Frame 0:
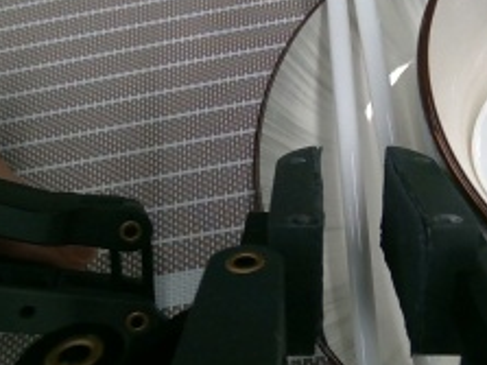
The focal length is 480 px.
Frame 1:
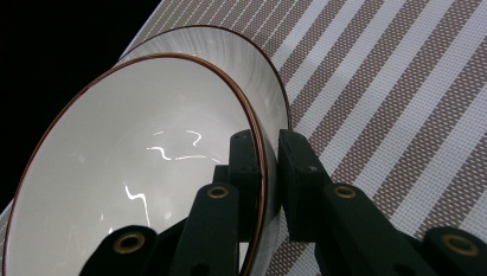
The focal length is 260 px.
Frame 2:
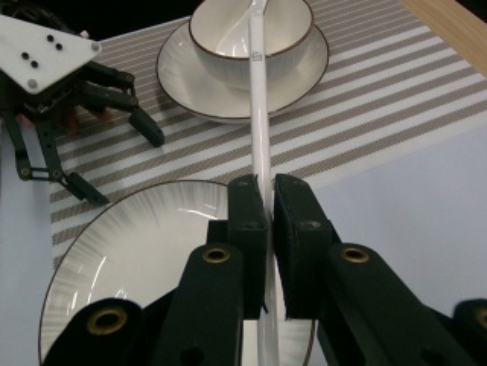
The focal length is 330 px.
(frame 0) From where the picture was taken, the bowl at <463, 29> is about 4 in away.
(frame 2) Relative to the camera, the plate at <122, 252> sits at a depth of 10 in.
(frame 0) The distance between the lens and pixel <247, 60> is 8 in.
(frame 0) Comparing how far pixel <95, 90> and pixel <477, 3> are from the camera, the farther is pixel <95, 90>.
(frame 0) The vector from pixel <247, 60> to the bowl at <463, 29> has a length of 4 in.
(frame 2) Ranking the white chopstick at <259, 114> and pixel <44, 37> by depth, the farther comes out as pixel <44, 37>.
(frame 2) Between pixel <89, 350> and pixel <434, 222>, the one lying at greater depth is pixel <434, 222>.
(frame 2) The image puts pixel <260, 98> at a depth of 5 in.
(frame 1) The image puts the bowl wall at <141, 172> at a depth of 7 in.
